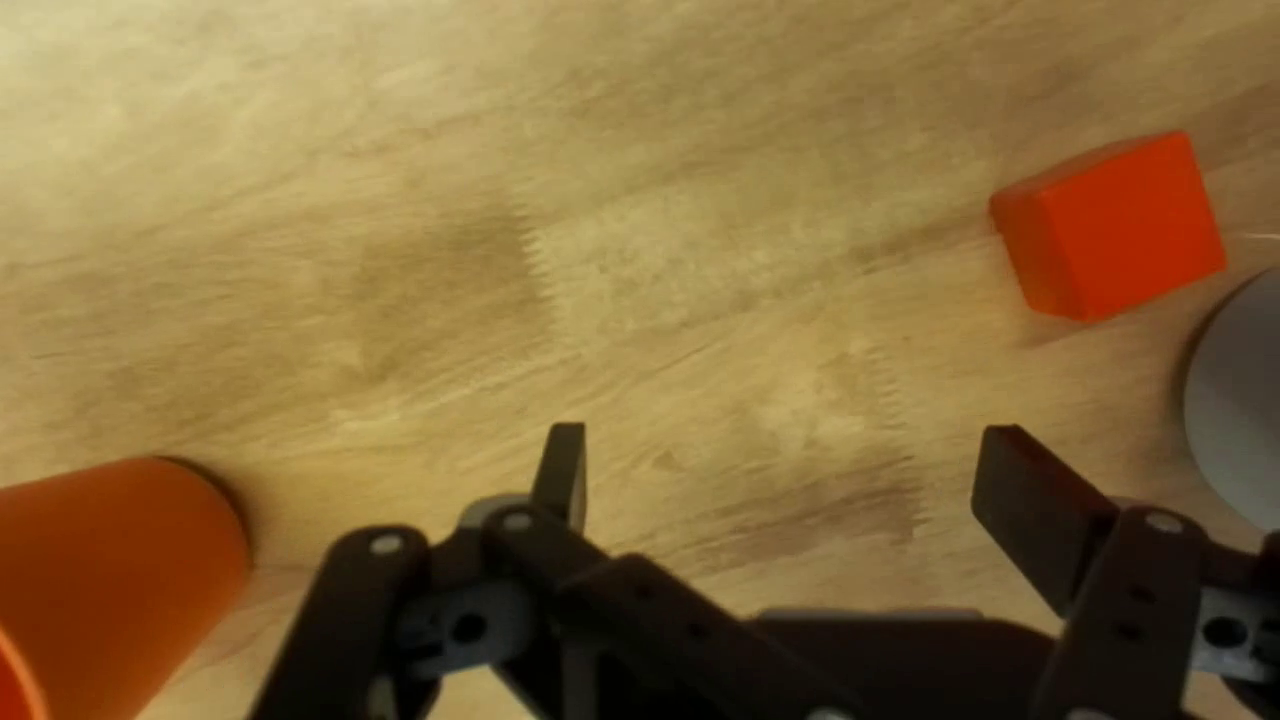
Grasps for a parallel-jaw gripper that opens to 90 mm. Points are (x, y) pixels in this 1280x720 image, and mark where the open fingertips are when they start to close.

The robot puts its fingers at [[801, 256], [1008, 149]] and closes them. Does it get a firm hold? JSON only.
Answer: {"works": false, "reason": "finger_hits_object"}

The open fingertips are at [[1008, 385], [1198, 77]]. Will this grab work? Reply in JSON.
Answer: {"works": true}

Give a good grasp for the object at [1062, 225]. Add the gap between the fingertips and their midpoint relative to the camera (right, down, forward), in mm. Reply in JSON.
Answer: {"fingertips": [[949, 284], [1222, 174]], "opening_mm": 68, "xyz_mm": [109, -33, 182]}

